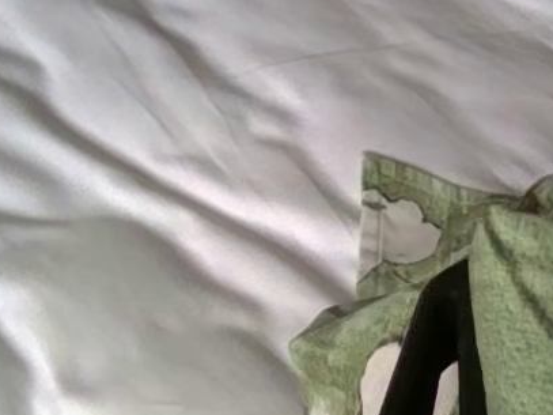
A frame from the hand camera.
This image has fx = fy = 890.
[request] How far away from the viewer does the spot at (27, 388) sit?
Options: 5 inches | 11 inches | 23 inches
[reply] 11 inches
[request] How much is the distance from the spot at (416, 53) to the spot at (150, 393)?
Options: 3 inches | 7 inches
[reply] 7 inches
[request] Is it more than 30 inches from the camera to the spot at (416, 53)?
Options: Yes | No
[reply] No
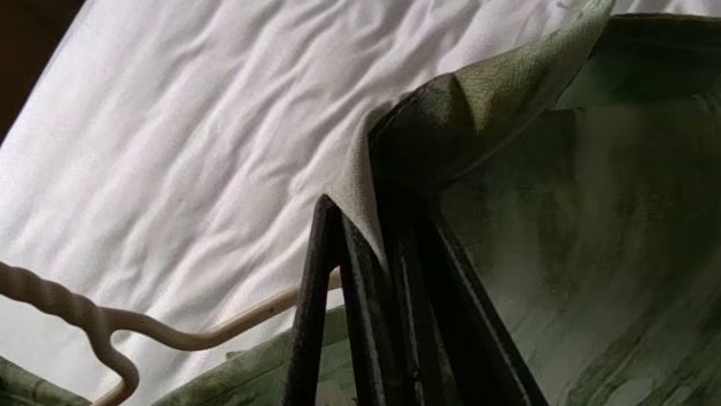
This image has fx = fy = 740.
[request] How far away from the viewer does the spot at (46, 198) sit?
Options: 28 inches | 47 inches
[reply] 28 inches
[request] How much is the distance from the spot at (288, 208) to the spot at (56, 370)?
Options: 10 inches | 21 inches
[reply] 10 inches
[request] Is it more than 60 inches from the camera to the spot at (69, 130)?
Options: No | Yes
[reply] No
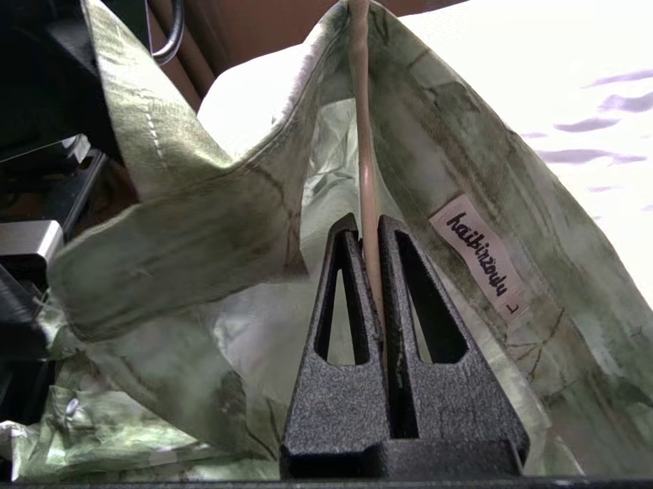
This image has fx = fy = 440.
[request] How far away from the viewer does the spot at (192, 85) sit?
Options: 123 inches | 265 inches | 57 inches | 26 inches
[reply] 57 inches
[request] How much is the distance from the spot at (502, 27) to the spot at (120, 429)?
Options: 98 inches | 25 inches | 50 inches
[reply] 25 inches
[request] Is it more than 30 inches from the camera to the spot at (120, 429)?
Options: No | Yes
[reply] No
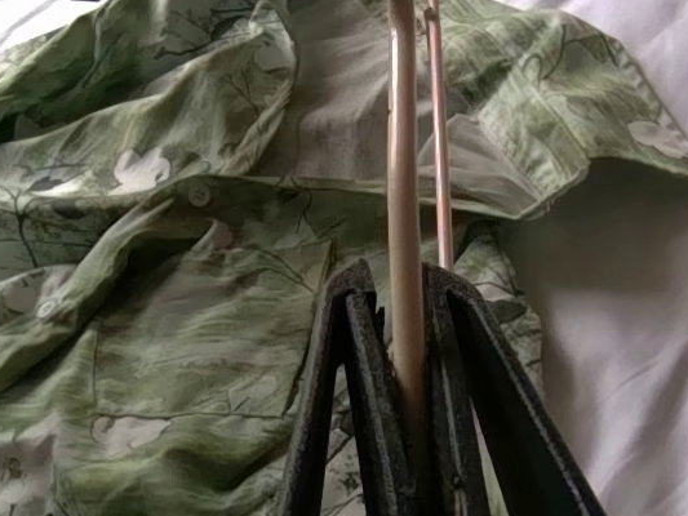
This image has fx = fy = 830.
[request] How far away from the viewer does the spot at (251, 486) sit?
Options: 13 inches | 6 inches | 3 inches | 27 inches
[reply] 13 inches
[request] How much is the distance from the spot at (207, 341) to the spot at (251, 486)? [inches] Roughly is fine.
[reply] 3 inches.
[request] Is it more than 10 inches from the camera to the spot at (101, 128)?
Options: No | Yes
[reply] Yes
